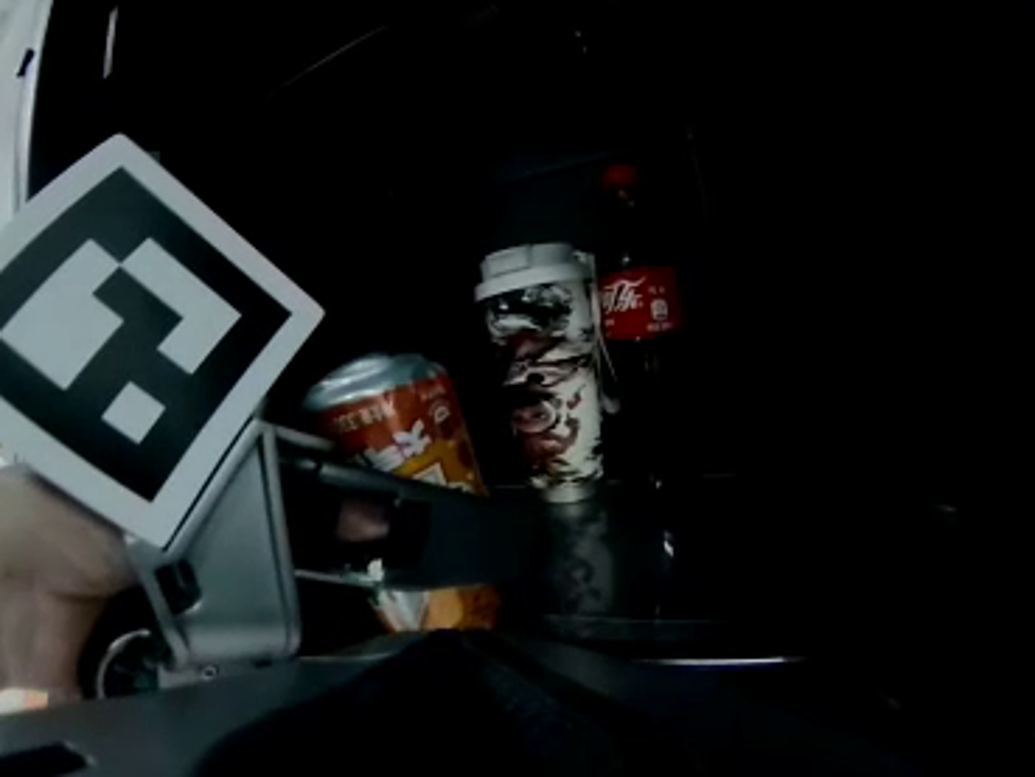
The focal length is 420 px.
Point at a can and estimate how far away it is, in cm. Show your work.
Location: (534, 293)
Opposite edges: (503, 378), (595, 368)
Apparent size = √((595 − 503)² + (378 − 368)²) = 93 px
Real size ≈ 6.6 cm
Depth = focal length × real size ÷ apparent size = 420 × 6.6 ÷ 93 = 29.8 cm
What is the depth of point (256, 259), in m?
0.083
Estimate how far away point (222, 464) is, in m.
0.077
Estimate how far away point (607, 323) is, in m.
0.288
